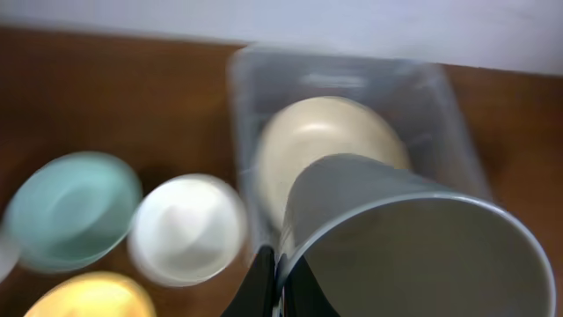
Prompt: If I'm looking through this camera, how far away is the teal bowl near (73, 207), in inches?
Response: 13.6 inches

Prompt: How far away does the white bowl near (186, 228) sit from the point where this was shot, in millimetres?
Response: 365 millimetres

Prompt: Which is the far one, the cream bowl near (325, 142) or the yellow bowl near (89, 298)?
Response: The cream bowl

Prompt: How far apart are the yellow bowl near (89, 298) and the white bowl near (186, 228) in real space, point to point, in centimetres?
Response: 12.2 centimetres

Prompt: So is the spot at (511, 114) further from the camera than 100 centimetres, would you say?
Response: No

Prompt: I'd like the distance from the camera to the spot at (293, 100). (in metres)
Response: 0.423 metres

